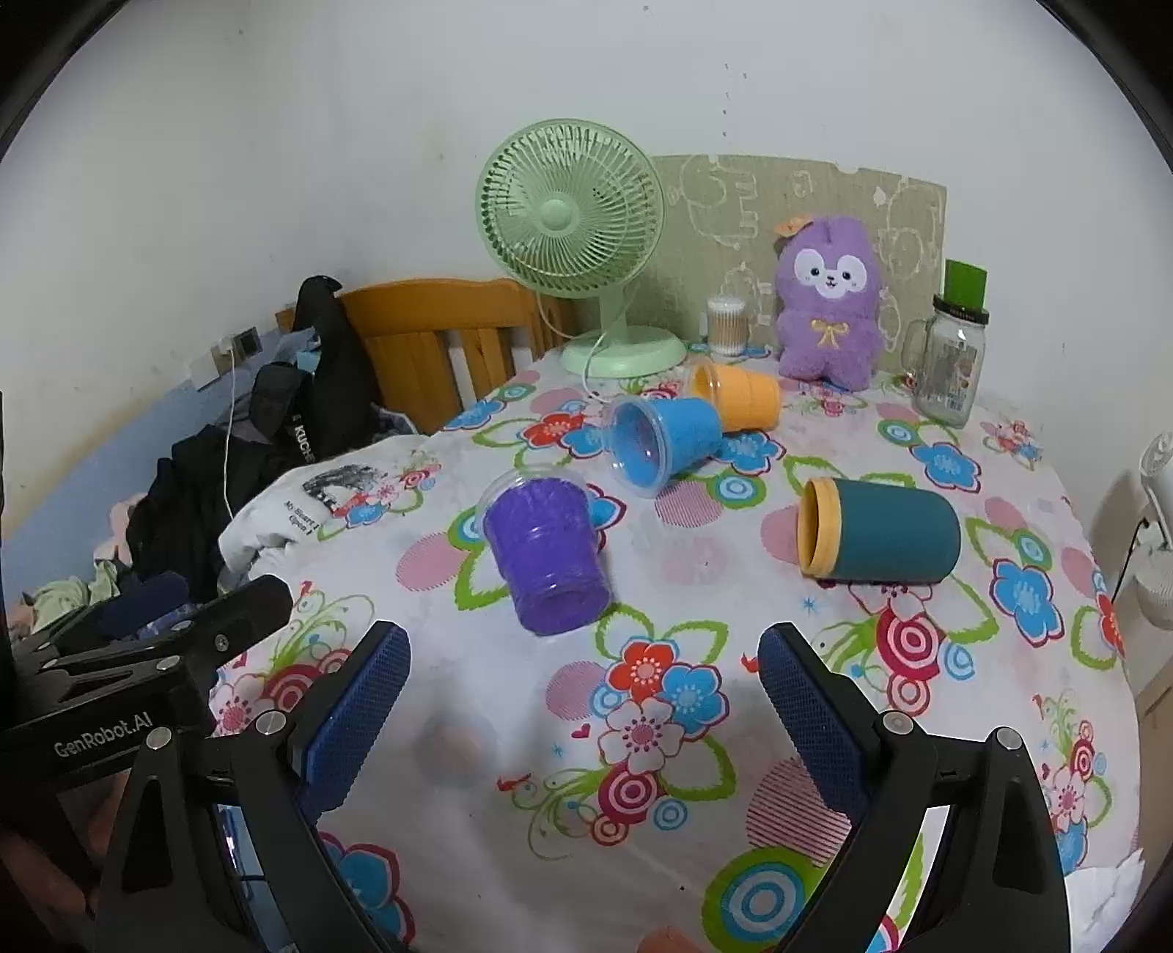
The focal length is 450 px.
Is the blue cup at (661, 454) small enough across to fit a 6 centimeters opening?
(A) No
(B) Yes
A
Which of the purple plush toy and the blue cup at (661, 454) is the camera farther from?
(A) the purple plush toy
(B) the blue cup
A
